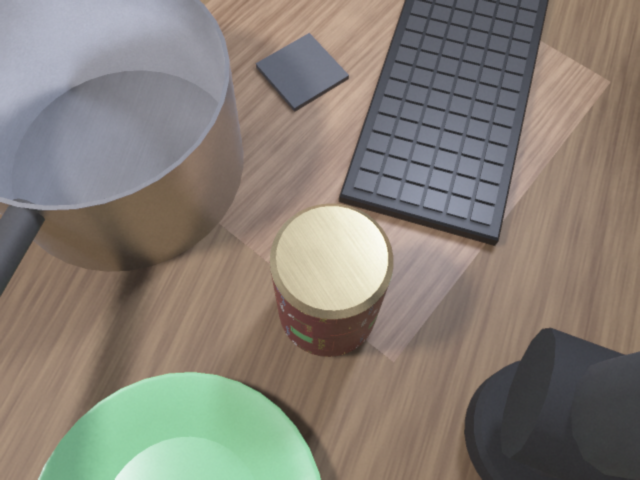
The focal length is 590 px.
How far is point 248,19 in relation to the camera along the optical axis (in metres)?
0.563

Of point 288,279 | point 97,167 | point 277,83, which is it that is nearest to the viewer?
point 288,279

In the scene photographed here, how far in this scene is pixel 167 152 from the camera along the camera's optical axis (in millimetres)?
500

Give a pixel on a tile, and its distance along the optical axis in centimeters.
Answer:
[302, 72], 53.1 centimeters

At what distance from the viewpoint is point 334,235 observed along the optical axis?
356mm

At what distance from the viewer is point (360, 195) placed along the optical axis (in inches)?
18.68

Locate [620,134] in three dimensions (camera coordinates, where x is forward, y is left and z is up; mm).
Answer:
(517, -262, 92)

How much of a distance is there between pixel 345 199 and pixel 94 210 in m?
0.196

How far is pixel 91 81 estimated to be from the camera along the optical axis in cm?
52.8

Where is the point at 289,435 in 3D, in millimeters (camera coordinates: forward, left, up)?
(397, 20, -131)

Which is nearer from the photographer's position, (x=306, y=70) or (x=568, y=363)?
(x=568, y=363)

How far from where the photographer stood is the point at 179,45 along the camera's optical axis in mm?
488

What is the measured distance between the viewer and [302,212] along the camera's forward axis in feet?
1.190

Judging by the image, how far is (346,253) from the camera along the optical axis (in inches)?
13.82

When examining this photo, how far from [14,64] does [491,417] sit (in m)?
0.440

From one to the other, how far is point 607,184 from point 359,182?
210 mm

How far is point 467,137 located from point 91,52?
32.6cm

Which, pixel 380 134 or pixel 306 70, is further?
pixel 306 70
